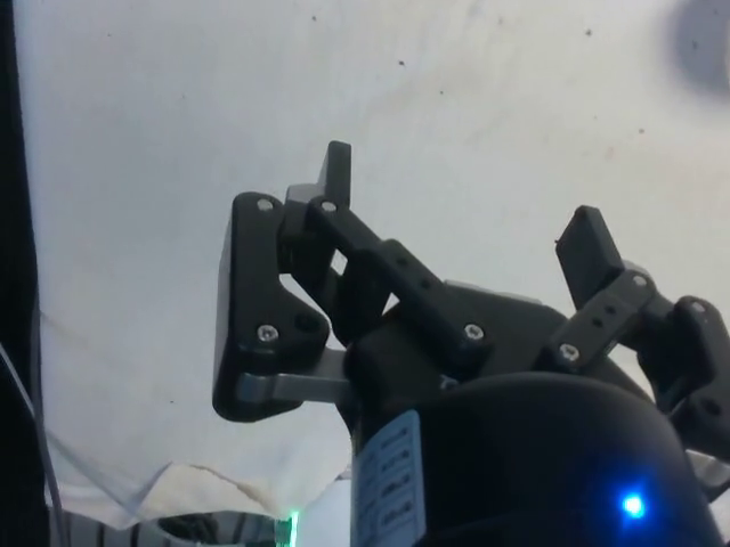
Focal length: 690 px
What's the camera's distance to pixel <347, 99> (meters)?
0.47 meters

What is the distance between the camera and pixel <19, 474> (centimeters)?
77 centimeters

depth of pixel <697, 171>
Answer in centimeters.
51 centimeters

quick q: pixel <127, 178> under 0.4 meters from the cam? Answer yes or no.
no

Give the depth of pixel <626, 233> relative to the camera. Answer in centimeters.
55 centimeters

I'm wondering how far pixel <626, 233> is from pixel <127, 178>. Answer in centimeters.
38 centimeters

